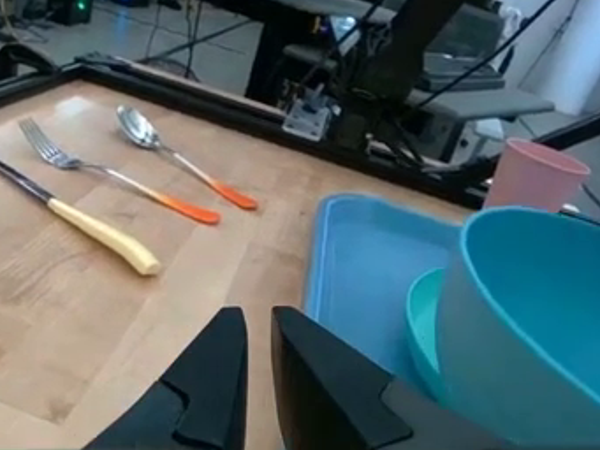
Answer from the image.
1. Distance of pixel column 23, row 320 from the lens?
32.1 centimetres
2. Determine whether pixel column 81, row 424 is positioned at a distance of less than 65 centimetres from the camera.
Yes
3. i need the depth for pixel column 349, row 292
48.6 centimetres
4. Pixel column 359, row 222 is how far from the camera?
60.4 centimetres
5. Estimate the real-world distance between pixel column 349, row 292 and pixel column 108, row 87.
48.9 centimetres
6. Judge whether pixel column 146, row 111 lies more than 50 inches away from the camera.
No
